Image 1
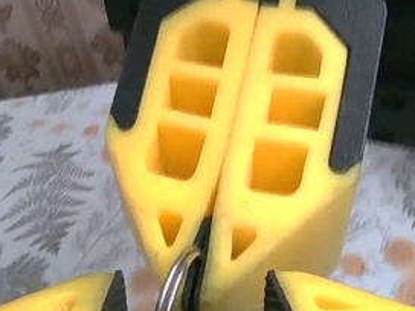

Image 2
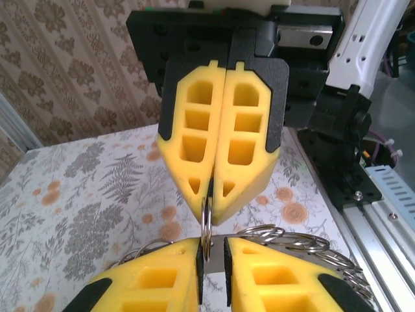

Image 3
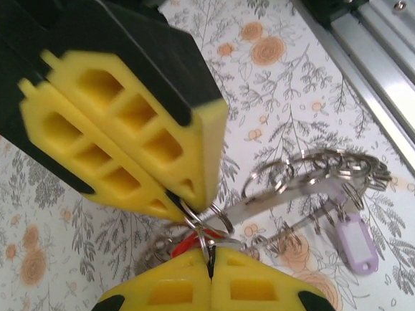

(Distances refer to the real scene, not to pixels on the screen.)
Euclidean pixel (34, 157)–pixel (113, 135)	28 millimeters
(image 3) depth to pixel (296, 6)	335 millimeters
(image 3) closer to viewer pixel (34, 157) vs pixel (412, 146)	Pixel (34, 157)
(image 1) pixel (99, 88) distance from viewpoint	730 millimeters
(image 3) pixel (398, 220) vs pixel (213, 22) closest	Pixel (398, 220)
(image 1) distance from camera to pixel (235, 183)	111 millimeters
